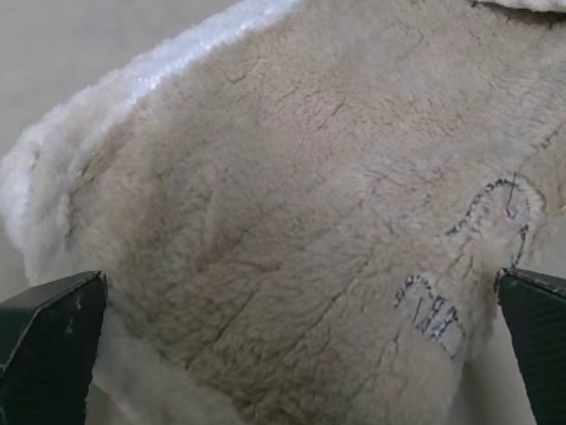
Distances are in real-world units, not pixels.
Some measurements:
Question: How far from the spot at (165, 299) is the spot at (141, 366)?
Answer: 12 mm

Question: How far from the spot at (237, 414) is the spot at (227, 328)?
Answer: 14 mm

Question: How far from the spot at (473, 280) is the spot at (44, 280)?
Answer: 77 mm

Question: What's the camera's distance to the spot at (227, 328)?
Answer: 95 mm

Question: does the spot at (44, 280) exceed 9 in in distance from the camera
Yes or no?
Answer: no

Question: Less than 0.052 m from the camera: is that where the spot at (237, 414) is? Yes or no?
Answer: no

